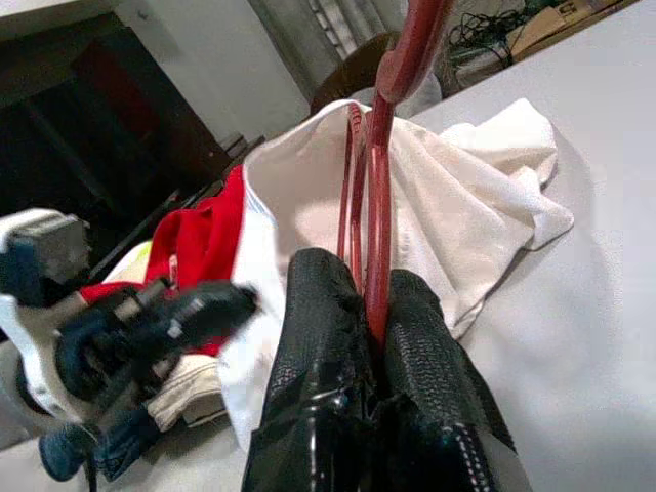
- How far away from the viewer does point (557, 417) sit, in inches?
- 7.5 in.
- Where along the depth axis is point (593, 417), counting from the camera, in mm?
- 181 mm.
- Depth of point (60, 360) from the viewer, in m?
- 0.206 m.
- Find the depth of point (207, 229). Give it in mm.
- 519 mm.
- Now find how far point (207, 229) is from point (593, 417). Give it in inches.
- 17.4 in.
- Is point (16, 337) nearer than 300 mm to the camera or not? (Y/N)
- Y.
